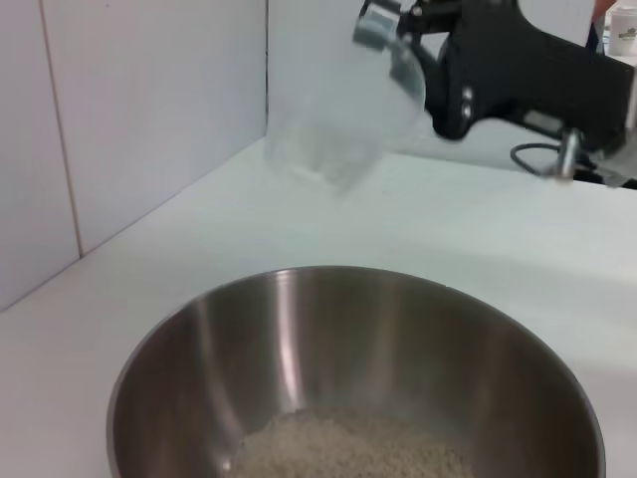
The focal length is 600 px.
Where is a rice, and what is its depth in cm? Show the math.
Position in the image: (347, 453)
Edges: (242, 445), (445, 445)
Span in pixels = 445 - 242 = 203 px
Actual span ≈ 12.1 cm
Distance from the camera = focal length · actual span / span in pixels = 600 · 12.1 / 203 = 35.8 cm
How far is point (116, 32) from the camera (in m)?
0.54
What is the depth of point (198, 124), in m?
0.70
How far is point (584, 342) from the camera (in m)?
0.47
